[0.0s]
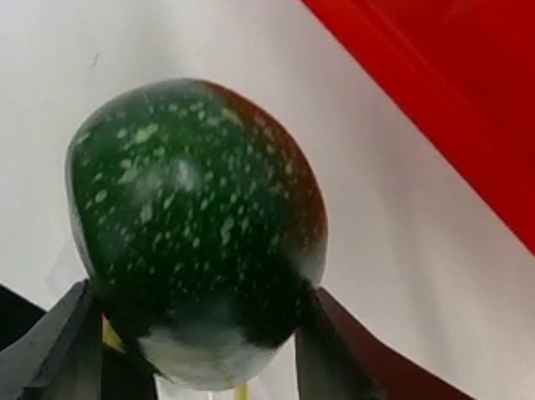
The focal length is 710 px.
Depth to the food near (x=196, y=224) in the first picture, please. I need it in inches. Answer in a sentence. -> The scene depth at the food near (x=196, y=224) in the first picture is 4.5in.
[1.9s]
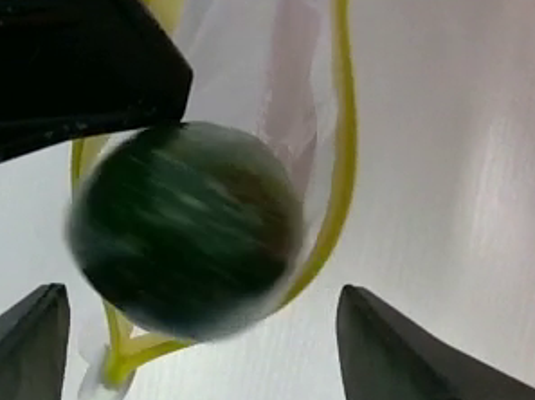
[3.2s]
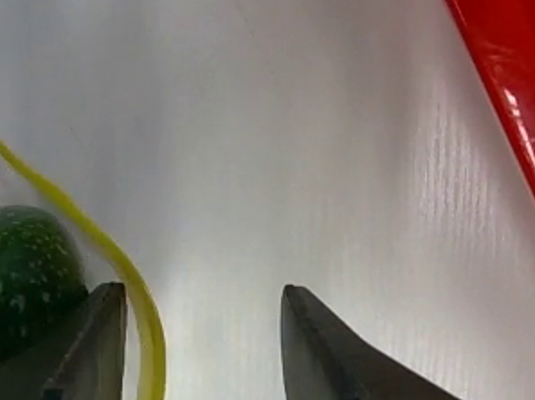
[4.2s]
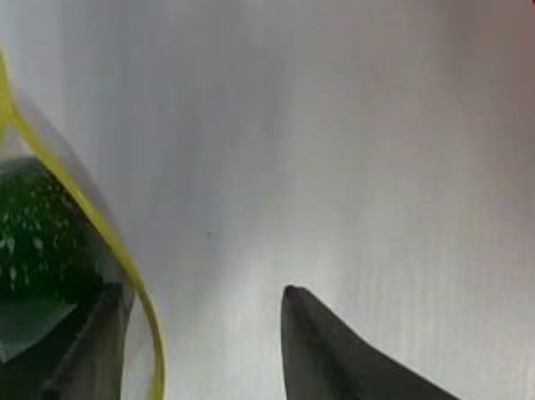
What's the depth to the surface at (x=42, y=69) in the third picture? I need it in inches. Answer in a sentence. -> The distance from the camera to the surface at (x=42, y=69) in the third picture is 9.9in.
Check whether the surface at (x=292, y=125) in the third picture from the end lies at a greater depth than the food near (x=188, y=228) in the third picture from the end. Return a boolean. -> true
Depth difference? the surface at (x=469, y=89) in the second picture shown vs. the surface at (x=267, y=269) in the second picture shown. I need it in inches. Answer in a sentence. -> With the surface at (x=267, y=269) in the second picture shown set to zero depth, the surface at (x=469, y=89) in the second picture shown sits at 4.9in.
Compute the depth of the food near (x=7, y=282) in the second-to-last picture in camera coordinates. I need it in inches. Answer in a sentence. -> The range from the camera to the food near (x=7, y=282) in the second-to-last picture is 5.5in.
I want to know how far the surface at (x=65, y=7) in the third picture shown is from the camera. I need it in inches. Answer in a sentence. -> The camera sees the surface at (x=65, y=7) in the third picture shown at a depth of 9.7in.
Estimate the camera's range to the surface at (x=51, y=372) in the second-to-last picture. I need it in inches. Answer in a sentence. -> The z-distance from the camera to the surface at (x=51, y=372) in the second-to-last picture is 3.7in.
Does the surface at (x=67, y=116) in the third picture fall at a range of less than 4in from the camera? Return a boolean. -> false
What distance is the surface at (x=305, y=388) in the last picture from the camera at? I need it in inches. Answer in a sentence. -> The surface at (x=305, y=388) in the last picture lies at roughly 4.7in from the camera.
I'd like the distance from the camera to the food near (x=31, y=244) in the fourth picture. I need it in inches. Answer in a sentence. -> The food near (x=31, y=244) in the fourth picture is at a depth of 5.2in.
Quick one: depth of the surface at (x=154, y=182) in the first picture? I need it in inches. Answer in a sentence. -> The distance between the lens and the surface at (x=154, y=182) in the first picture is 4.5in.
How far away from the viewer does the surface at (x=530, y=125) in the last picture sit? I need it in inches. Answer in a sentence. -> Judging by eye, the surface at (x=530, y=125) in the last picture is 8.6in from the camera.
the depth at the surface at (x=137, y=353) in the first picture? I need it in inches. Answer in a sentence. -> The distance between the lens and the surface at (x=137, y=353) in the first picture is 4.0in.
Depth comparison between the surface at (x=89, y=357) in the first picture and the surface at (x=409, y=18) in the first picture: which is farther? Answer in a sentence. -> Between the surface at (x=89, y=357) in the first picture and the surface at (x=409, y=18) in the first picture, the greater distance from the camera belongs to the surface at (x=409, y=18) in the first picture.
